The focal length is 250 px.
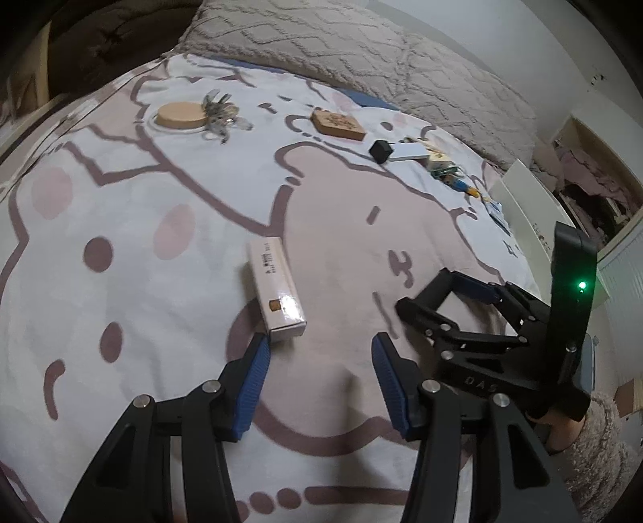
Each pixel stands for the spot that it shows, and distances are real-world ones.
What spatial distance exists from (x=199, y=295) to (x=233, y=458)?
0.294ft

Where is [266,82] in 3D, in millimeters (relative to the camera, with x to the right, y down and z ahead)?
(-97, -357, 344)

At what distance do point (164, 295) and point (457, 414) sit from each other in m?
0.146

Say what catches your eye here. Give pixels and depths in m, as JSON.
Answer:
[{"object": "round wooden disc", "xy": [180, 115], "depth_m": 0.200}, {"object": "small black cube", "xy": [381, 151], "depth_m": 0.299}, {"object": "white flat case", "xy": [408, 153], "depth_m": 0.329}, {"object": "long white cardboard box", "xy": [277, 290], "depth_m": 0.124}, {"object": "engraved wooden block", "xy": [338, 125], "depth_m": 0.313}]

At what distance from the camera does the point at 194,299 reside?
0.410 ft

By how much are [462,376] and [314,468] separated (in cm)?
9.5

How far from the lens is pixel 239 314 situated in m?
0.131

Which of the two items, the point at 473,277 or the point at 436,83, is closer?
the point at 473,277

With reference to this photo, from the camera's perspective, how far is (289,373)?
0.123m

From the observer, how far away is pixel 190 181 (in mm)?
169

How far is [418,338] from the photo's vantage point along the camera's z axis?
0.164 meters

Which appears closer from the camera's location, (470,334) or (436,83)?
(470,334)

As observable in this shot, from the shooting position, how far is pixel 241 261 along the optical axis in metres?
0.150

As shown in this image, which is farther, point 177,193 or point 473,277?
point 473,277

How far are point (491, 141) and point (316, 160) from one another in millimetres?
802

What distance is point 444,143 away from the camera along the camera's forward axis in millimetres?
418

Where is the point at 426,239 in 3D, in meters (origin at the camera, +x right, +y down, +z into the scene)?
(0.110, -0.037, 0.235)

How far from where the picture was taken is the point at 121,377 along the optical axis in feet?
0.285
